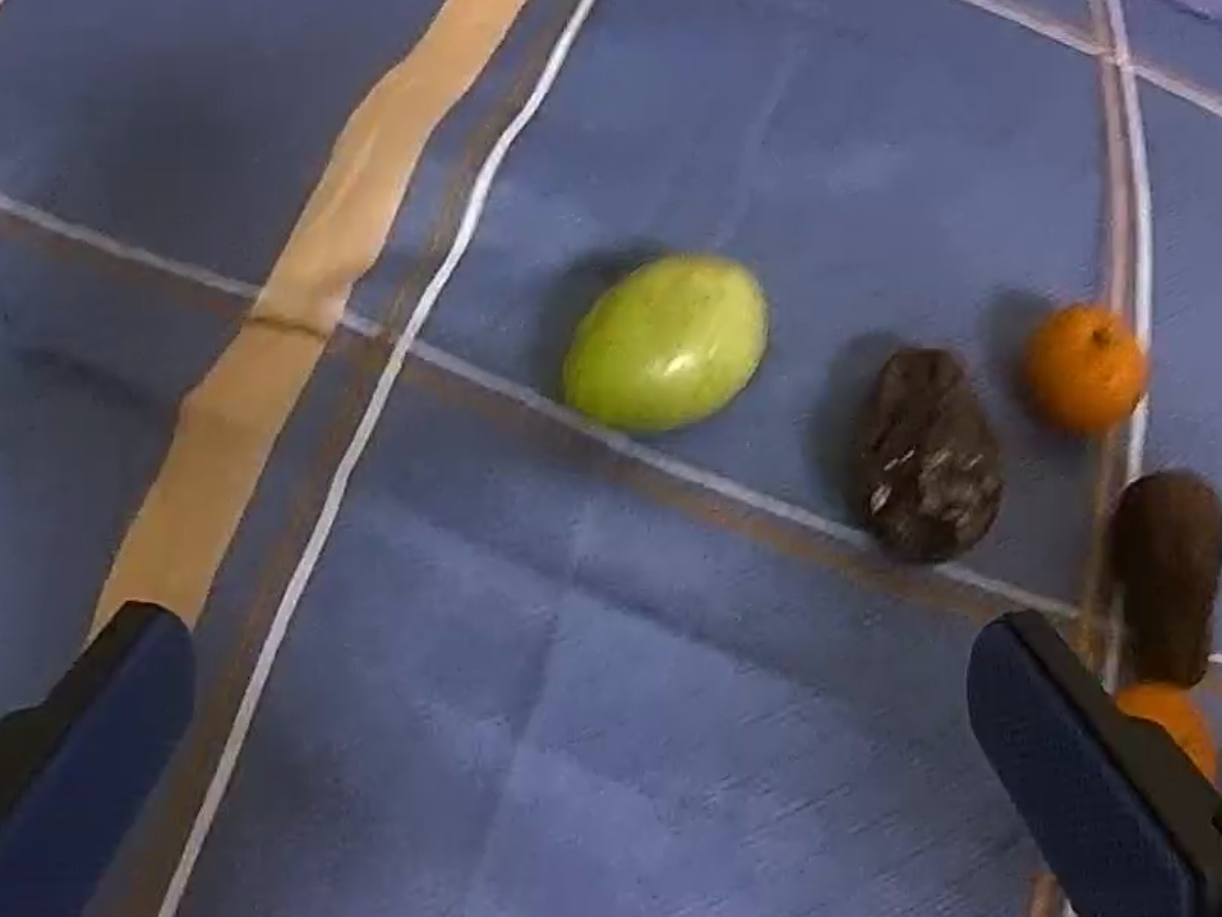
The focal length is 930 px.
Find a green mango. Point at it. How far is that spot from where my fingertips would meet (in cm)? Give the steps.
Where the fingertips would meet: pixel (570, 577), depth ~ 13.1 cm
Green mango: pixel (666, 342), depth ~ 20.9 cm
Ahead = object depth - fingertip depth = 20.9 - 13.1 = 7.8 cm
Right of the fingertips ~ 2.2 cm
Down from the fingertips ~ -3.3 cm
Total distance = sqrt(ahead**2 + right**2 + down**2) = sqrt(7.8**2 + 2.2**2 + (-3.3)**2) = 8.8 cm
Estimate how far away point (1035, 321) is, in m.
0.249
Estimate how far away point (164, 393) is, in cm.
22.7
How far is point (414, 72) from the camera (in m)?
0.286
